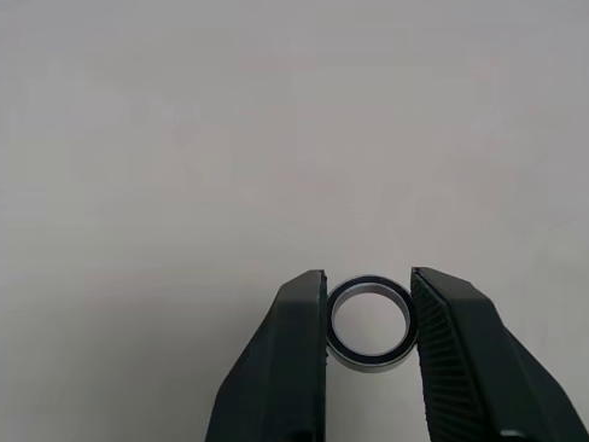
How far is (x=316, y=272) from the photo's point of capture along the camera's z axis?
9.2 cm

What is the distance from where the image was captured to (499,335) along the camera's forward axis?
0.067m

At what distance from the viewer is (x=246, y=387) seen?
0.215 feet

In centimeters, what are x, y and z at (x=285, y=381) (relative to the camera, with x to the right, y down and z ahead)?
(-0.1, 2.2, 6.4)

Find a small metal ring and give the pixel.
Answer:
(369, 324)

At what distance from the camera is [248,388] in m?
0.065

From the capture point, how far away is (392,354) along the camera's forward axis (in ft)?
0.298

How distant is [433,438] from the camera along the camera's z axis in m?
0.078

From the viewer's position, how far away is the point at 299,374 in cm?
6.4

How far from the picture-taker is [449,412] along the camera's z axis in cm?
6.9
